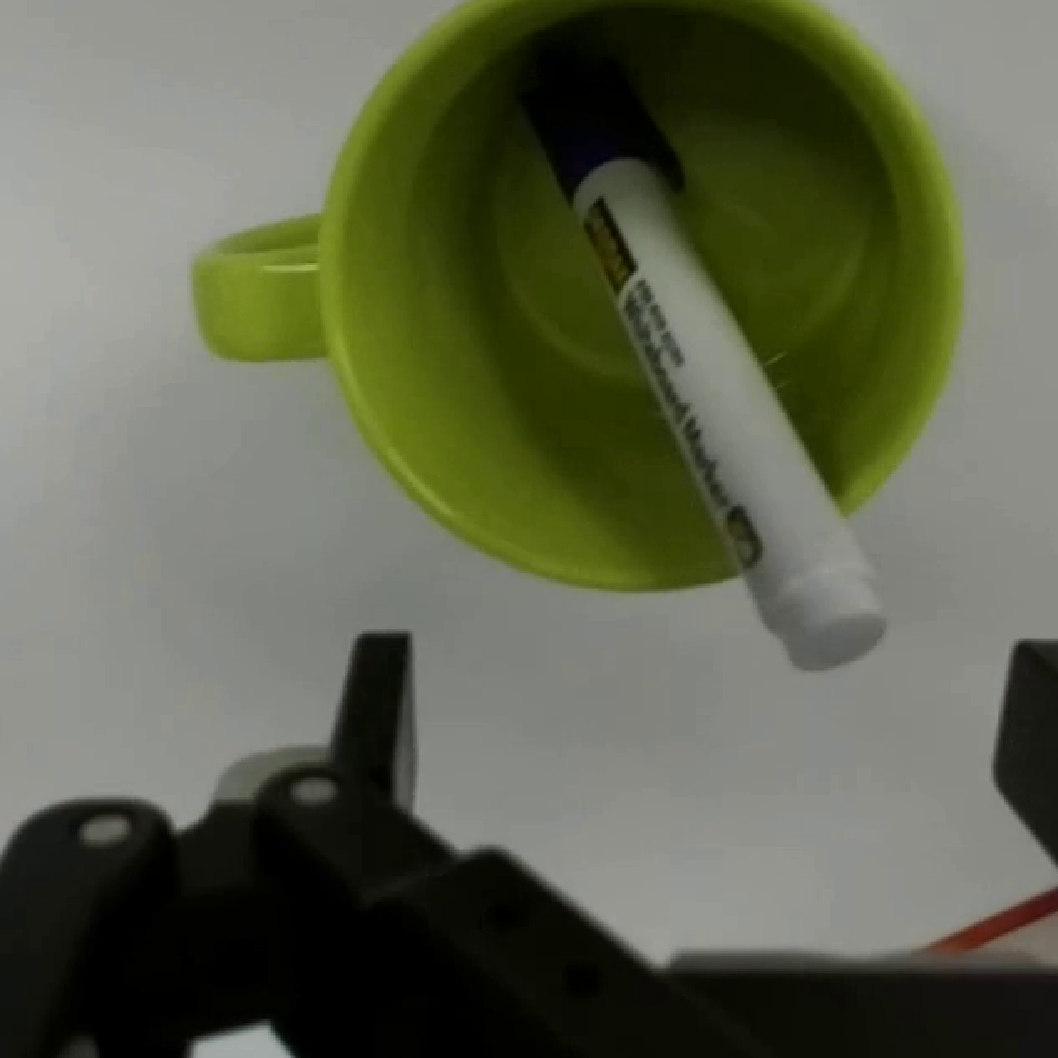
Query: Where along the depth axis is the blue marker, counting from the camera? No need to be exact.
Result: ~17 cm
